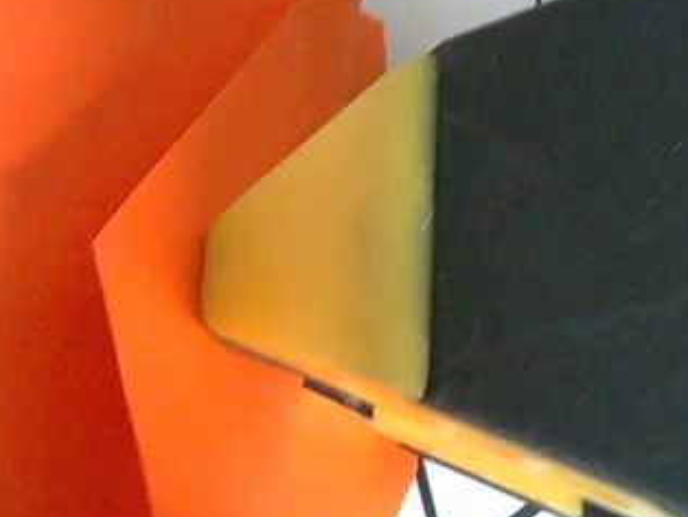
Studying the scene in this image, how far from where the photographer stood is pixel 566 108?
87mm

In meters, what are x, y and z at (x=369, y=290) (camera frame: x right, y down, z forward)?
(0.002, 0.003, 0.085)

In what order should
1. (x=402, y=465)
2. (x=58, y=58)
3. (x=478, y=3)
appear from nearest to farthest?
(x=58, y=58) → (x=402, y=465) → (x=478, y=3)

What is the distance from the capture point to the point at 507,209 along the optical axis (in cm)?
8.5

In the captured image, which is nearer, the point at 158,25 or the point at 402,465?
the point at 158,25

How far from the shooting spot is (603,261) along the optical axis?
0.082 m

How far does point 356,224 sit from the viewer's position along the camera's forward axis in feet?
0.293

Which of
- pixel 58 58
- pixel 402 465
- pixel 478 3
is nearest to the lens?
pixel 58 58

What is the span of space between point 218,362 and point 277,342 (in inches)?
1.15

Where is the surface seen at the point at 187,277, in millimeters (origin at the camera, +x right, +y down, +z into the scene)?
(-22, 3, 122)

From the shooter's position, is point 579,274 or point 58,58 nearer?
point 579,274

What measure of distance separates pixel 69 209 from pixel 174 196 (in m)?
0.016

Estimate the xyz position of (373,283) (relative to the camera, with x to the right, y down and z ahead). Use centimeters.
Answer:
(0.3, 0.3, 8.5)

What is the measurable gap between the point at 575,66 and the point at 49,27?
80mm

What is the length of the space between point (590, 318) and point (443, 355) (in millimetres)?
14

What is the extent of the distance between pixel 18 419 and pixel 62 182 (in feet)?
0.114

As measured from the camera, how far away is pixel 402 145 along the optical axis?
8.7 cm

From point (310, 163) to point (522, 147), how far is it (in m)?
0.024

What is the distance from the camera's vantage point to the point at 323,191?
0.312 ft

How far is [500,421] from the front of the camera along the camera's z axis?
0.079 m

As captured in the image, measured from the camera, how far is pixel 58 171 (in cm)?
12.7

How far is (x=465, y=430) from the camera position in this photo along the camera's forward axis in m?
0.084

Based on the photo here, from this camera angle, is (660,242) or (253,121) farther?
(253,121)
